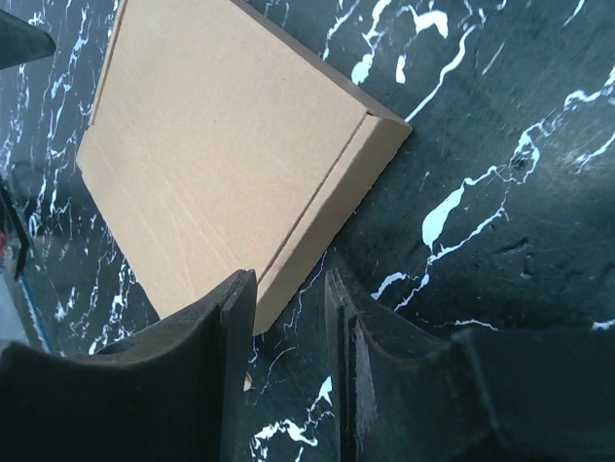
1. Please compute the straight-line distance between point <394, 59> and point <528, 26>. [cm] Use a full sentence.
The distance from point <394, 59> to point <528, 26> is 5.0cm.
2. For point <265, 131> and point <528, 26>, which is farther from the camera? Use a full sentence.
For point <265, 131> versus point <528, 26>, the deeper object is point <265, 131>.
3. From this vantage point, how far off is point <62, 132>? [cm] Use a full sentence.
The camera is separated from point <62, 132> by 39.2cm.
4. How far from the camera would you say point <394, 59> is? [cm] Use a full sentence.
Along the camera's viewing axis, point <394, 59> is 16.2cm out.
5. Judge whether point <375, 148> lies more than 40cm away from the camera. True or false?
False
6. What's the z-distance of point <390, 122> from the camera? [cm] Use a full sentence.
In this image, the depth of point <390, 122> is roughly 14.1cm.
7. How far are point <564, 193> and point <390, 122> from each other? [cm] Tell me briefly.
Straight-line distance, point <564, 193> to point <390, 122>: 6.3cm.
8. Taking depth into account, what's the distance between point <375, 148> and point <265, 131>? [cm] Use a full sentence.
Point <375, 148> and point <265, 131> are 5.1cm apart.
